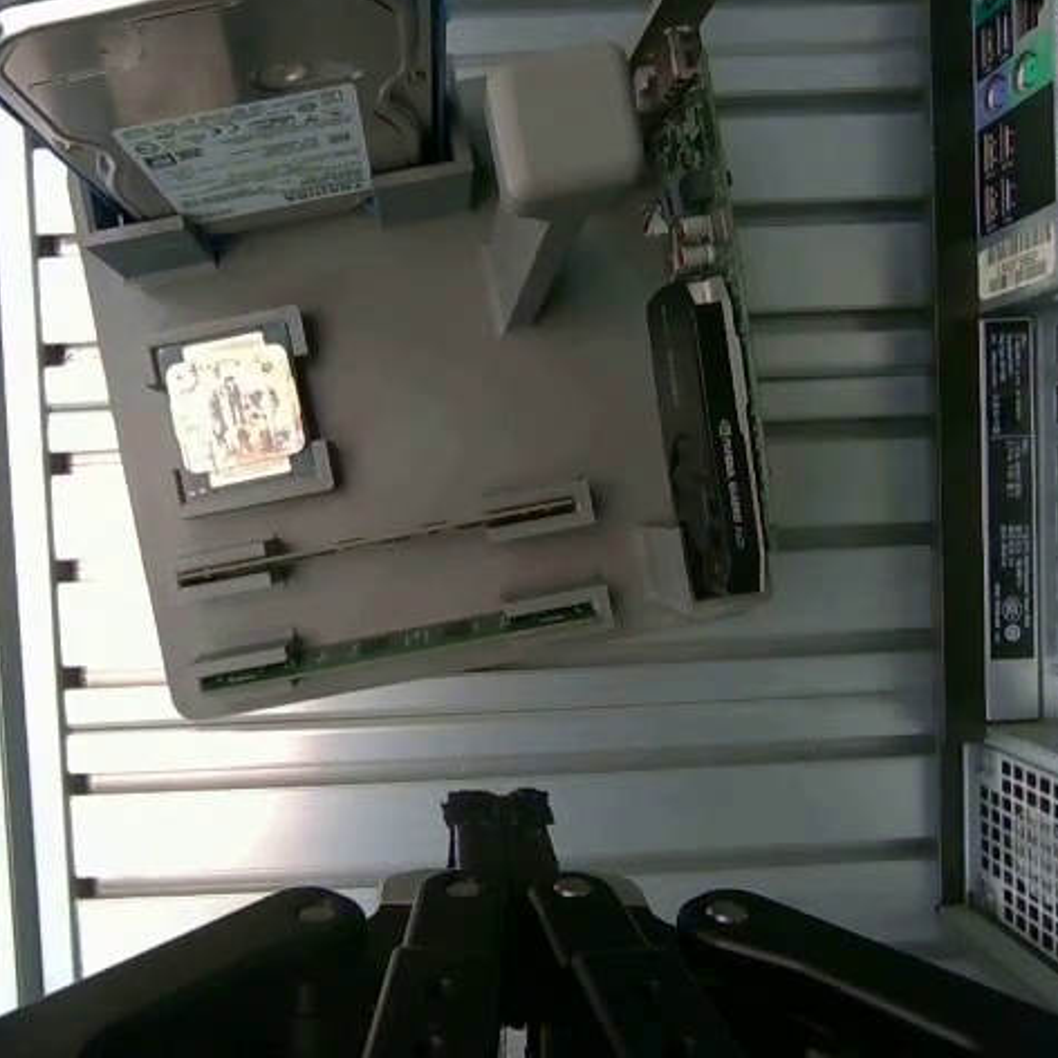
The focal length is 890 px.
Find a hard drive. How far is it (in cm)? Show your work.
Pixel: (234, 106)
Edge pixels: (7, 106), (440, 106)
Size in pixels = 440 - 7 = 433 px
Actual size ≈ 11.3 cm
Depth = focal length × actual size / size in pixels = 890 × 11.3 / 433 = 23.2 cm
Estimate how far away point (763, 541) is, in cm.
24.6
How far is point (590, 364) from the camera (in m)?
0.314
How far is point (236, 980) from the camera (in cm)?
8.6
